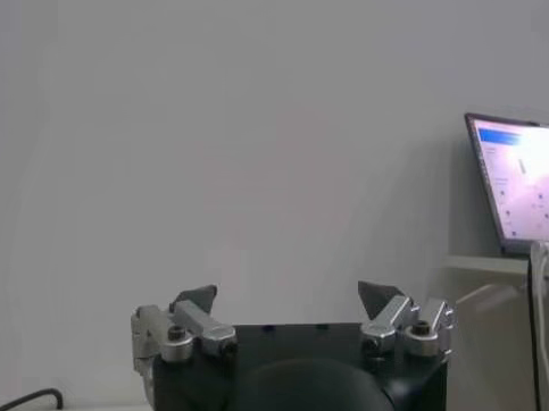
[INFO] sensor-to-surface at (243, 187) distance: 621 mm.
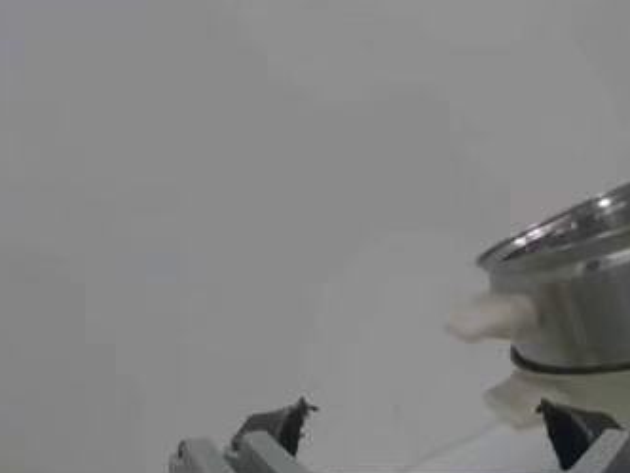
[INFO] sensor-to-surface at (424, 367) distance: 699 mm.
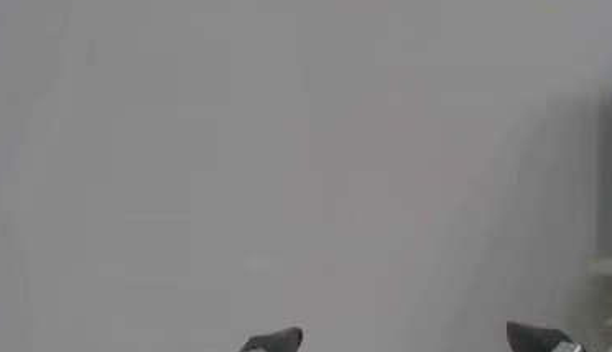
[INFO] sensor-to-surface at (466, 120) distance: 659 mm.
